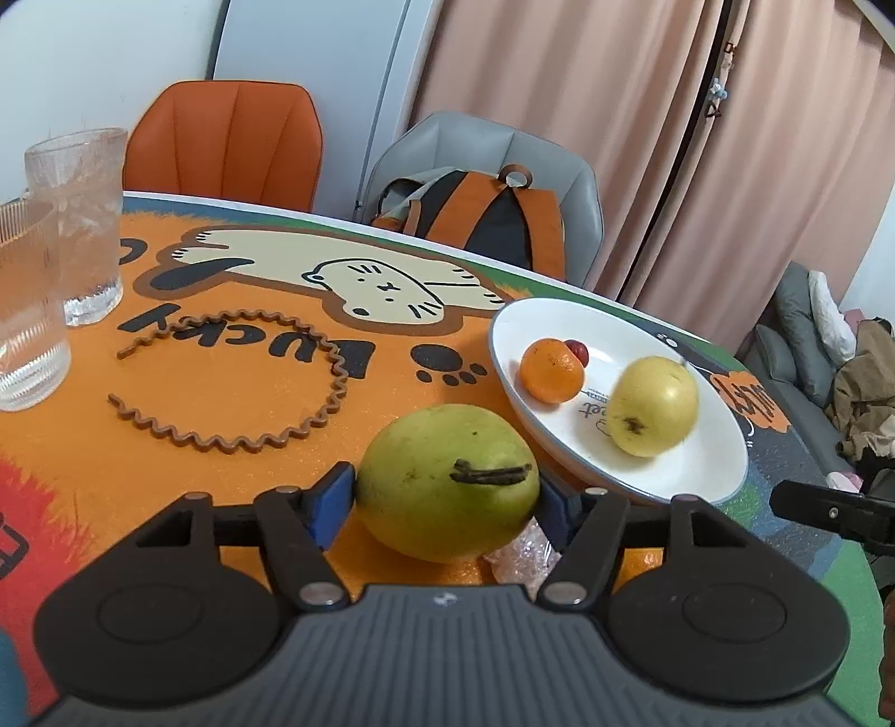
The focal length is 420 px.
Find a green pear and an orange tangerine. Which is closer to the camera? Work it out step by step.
Green pear: pixel (446, 480), depth ~ 11.9 cm
Orange tangerine: pixel (551, 370), depth ~ 24.8 cm
Comparison: 11.9 < 24.8
Answer: green pear
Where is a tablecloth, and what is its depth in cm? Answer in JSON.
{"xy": [223, 403], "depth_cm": 20.1}
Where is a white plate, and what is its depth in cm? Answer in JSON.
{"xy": [698, 476], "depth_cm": 23.4}
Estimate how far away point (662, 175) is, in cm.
126.7
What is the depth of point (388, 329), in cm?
30.2
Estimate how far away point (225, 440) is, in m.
0.18
